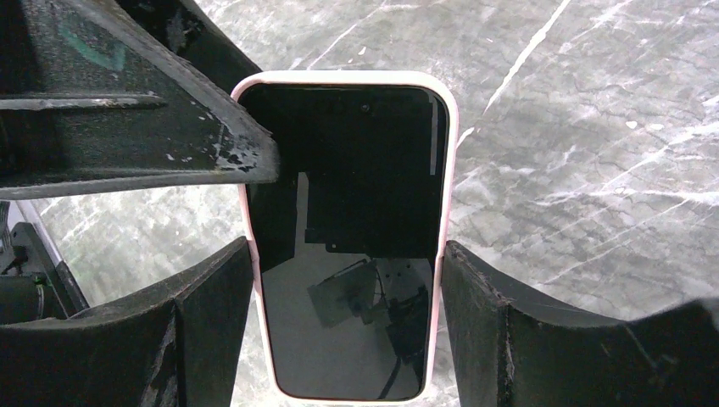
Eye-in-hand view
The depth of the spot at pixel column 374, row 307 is 14.5 cm.
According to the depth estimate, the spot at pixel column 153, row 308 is 7.7 cm from the camera.
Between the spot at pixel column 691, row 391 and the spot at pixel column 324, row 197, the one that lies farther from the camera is the spot at pixel column 324, row 197.
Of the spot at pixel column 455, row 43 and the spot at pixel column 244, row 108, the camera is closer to the spot at pixel column 244, row 108.
